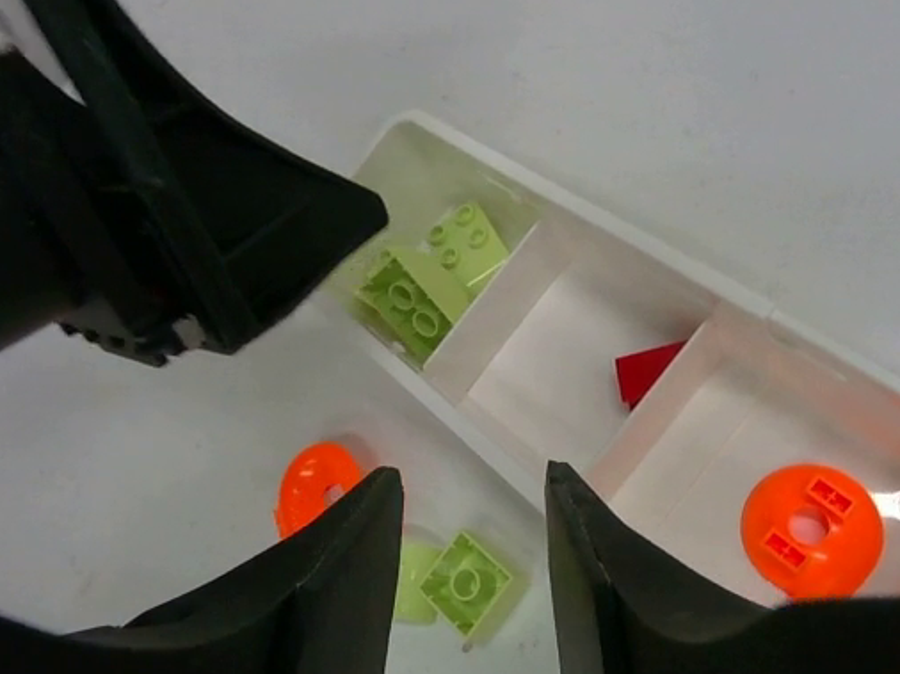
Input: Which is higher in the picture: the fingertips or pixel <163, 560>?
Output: The fingertips are higher in the picture.
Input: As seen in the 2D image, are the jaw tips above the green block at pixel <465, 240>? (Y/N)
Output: N.
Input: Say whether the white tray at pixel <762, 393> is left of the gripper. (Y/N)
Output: N
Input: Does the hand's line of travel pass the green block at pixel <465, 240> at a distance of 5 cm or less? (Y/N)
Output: N
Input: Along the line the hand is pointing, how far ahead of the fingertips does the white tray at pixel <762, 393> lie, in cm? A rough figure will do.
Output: 9 cm.
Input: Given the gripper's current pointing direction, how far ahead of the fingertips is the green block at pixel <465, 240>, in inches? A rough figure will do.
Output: The green block at pixel <465, 240>: 7 in.
